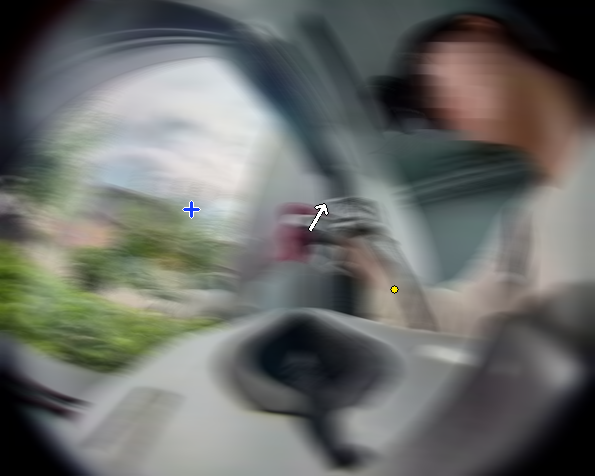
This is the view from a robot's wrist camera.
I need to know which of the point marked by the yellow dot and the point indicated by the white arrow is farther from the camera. point indicated by the white arrow
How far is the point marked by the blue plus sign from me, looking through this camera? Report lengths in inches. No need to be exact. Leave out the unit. 75
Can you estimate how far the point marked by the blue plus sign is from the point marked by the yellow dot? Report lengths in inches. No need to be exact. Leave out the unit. 101
